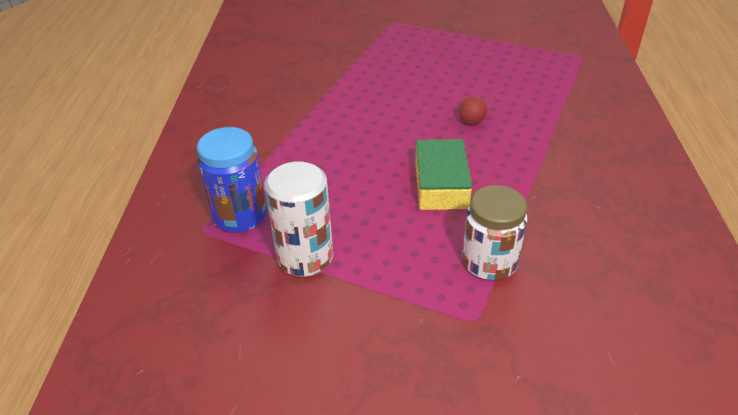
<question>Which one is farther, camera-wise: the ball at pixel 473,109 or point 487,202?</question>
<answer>The ball at pixel 473,109.</answer>
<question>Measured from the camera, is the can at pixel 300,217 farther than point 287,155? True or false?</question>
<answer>False.</answer>
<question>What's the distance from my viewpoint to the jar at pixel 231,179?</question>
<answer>~72.3 cm.</answer>
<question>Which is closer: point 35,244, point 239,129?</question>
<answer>Point 239,129.</answer>
